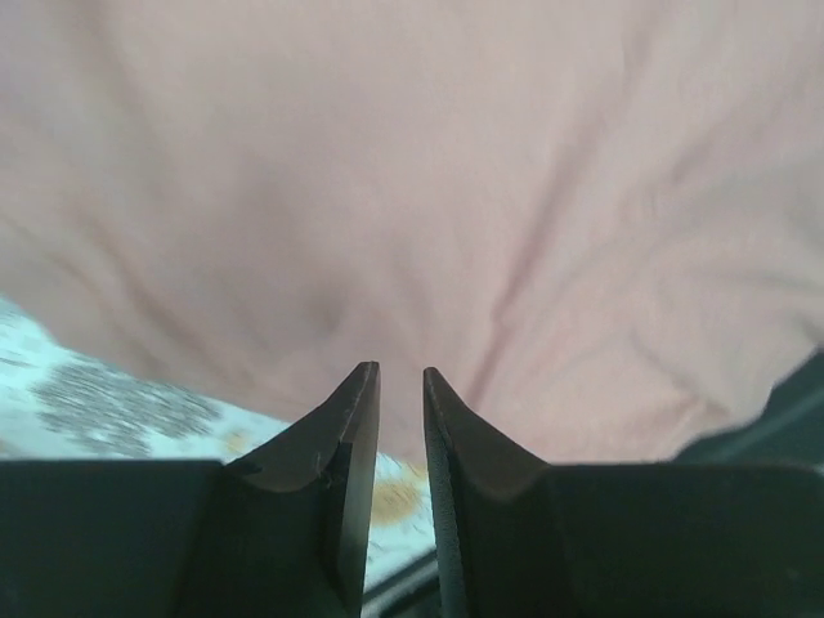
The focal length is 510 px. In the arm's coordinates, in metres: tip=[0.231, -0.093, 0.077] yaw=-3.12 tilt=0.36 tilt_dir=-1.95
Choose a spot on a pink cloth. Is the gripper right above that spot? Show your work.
Pink cloth: pixel (547, 200)
Spot straight below the gripper: (375, 272)
Error right in the picture ≈ 0.069 m
Error up in the picture ≈ 0.028 m
Picture right, in the arm's axes = (cos(yaw), sin(yaw)) = (cos(-3.12), sin(-3.12)) = (-1.000, -0.022)
Picture up, in the arm's axes = (-sin(yaw), cos(yaw)) = (0.022, -1.000)
Move = error right × picture right + error up × picture up = 0.069 × (-1.000, -0.022) + 0.028 × (0.022, -1.000) = (-0.068, -0.030) m
New position = tip + move = (0.231, -0.093) + (-0.068, -0.030) = (0.163, -0.123) m
Distance to move = √((-0.068)² + (-0.030)²) = 0.074 m
Lined up (within 0.02 m)? 0.074 ≥ 0.02, so no
